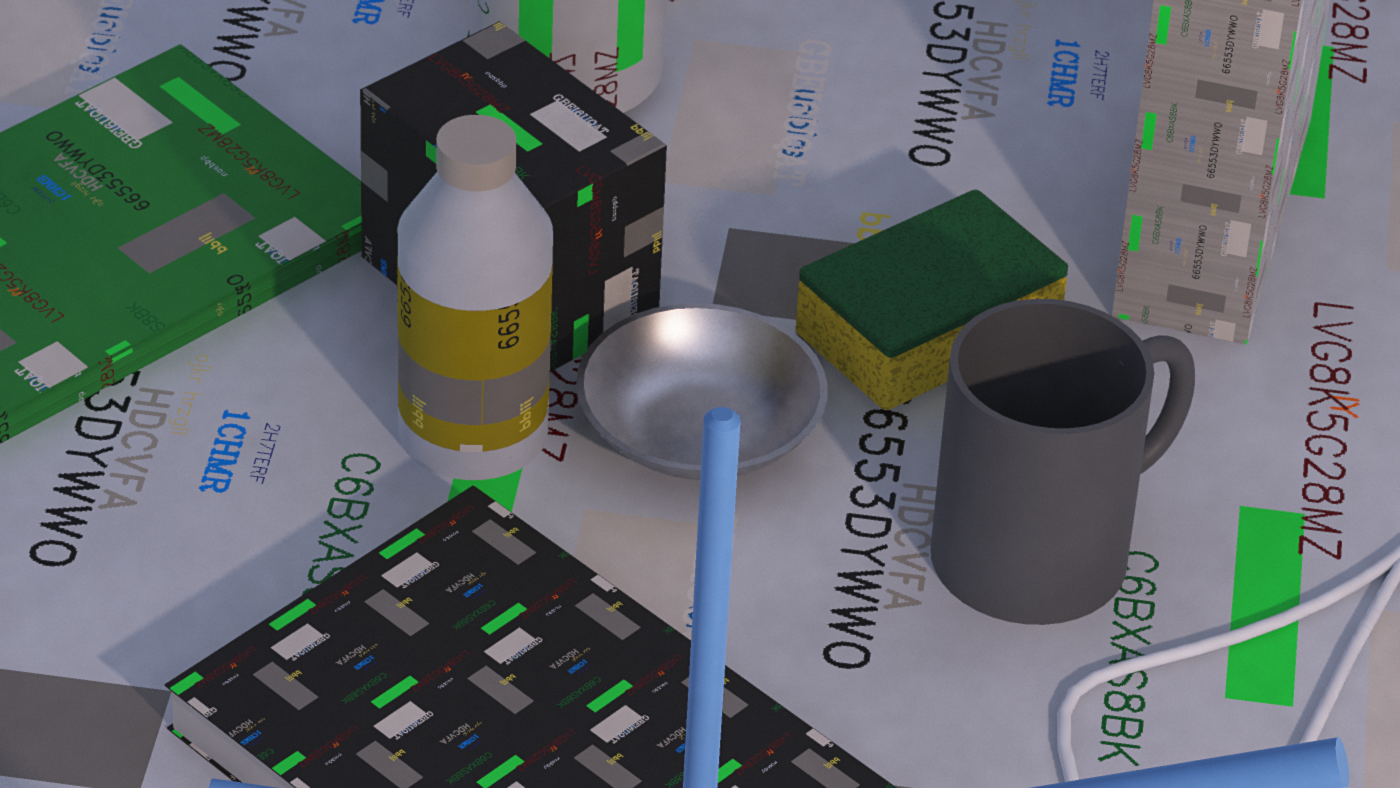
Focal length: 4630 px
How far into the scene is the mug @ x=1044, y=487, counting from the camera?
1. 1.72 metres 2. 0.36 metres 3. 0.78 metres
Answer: 1. 1.72 metres
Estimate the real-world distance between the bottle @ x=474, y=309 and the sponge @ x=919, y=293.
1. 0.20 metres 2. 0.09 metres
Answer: 1. 0.20 metres
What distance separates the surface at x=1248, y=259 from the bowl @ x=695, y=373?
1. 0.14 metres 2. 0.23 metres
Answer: 2. 0.23 metres
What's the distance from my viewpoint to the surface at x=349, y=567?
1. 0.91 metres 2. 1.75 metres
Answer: 2. 1.75 metres
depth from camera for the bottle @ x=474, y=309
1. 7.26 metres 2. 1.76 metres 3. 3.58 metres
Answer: 2. 1.76 metres
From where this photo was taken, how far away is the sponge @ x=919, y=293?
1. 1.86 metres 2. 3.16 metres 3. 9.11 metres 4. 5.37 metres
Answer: 1. 1.86 metres
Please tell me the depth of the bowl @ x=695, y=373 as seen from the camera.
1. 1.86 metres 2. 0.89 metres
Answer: 1. 1.86 metres
